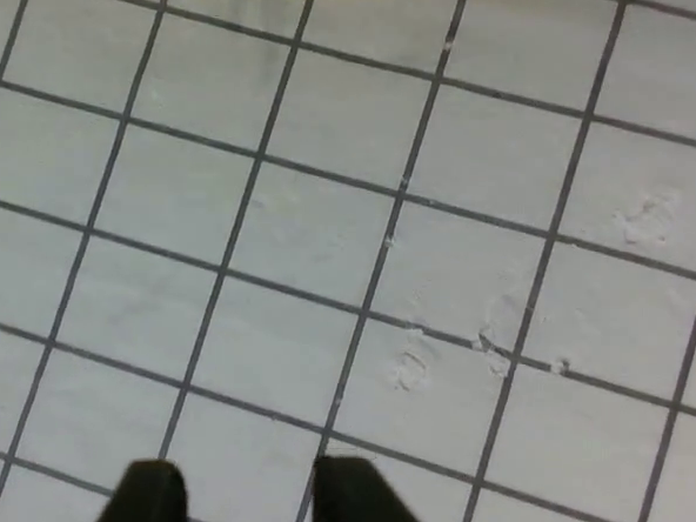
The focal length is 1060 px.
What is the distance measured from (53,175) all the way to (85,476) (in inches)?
4.01

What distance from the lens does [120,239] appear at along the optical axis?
0.35 m

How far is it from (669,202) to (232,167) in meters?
0.14

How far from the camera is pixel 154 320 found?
1.137 feet

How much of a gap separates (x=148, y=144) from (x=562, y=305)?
0.14 m

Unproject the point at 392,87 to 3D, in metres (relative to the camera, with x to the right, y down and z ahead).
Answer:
(0.014, -0.057, 0.356)

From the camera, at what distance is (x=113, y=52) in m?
0.36

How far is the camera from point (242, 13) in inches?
14.21

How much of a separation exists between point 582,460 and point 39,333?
0.18 meters

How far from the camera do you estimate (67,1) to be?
1.191 feet

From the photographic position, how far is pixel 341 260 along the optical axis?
0.35 m

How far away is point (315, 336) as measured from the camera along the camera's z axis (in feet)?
1.13

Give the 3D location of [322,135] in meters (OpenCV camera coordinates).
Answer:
(-0.008, -0.042, 0.355)

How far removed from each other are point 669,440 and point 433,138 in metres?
0.12

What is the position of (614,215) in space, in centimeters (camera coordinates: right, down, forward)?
(8.2, -1.4, 34.8)

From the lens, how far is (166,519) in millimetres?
99

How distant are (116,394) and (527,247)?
0.14m

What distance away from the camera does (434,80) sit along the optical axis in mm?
356
